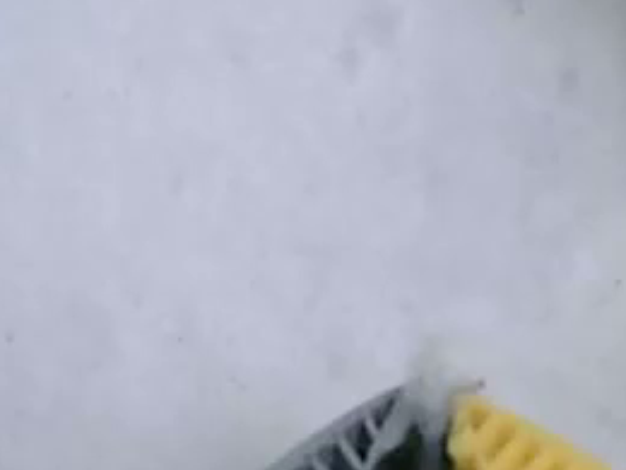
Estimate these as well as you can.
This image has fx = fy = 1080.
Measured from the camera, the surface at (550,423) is 19.0 cm away.
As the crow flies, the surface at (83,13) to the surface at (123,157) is 4.8 cm.
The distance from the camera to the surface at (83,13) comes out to 27.4 cm.
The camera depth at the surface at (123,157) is 24.6 cm.
